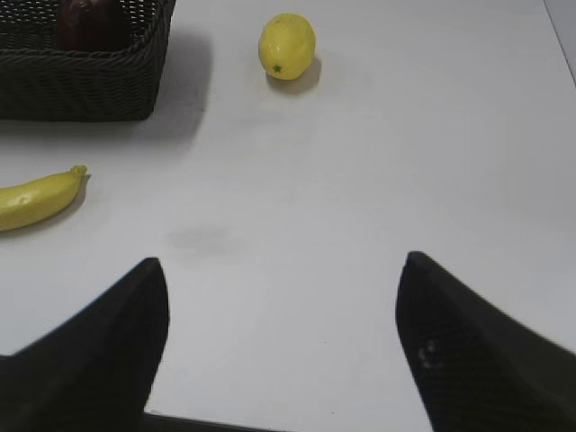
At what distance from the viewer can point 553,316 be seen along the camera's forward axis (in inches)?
13.34

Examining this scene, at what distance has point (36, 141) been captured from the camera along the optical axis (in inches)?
17.14

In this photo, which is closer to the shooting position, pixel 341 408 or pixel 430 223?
pixel 341 408

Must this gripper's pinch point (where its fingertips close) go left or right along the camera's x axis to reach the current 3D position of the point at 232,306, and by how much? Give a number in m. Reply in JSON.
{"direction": "left", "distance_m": 0.043}

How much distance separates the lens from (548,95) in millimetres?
473

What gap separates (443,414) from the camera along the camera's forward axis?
0.315 feet

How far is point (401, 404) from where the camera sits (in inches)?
11.95

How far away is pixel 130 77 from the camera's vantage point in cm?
38.2

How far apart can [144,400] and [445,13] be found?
0.58 m

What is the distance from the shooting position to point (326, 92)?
0.47 m

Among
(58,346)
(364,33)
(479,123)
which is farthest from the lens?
(364,33)

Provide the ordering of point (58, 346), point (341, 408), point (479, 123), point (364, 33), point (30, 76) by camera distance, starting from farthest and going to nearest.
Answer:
1. point (364, 33)
2. point (479, 123)
3. point (30, 76)
4. point (341, 408)
5. point (58, 346)

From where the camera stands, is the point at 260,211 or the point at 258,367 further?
the point at 260,211

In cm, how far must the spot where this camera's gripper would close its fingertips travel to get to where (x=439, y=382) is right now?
4.4

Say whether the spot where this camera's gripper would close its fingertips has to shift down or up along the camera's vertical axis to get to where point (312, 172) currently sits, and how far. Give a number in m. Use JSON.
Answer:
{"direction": "up", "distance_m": 0.051}

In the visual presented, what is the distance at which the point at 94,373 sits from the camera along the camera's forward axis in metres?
0.08

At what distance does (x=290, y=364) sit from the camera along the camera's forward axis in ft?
1.04

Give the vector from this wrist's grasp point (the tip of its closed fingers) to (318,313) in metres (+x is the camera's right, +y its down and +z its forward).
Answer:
(0.023, 0.062, 0.218)

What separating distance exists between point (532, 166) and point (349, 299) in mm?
224

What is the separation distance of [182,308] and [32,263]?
13.3cm

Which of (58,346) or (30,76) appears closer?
(58,346)

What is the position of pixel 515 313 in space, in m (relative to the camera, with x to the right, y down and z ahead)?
(0.172, 0.087, 0.340)

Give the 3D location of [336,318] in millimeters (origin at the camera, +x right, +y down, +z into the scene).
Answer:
(35, 90, 337)

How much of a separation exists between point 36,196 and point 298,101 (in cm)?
26.1

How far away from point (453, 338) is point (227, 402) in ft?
0.83

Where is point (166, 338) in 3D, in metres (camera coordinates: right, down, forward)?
(-0.033, 0.037, 0.119)

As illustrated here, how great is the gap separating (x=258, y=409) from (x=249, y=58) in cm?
36.4
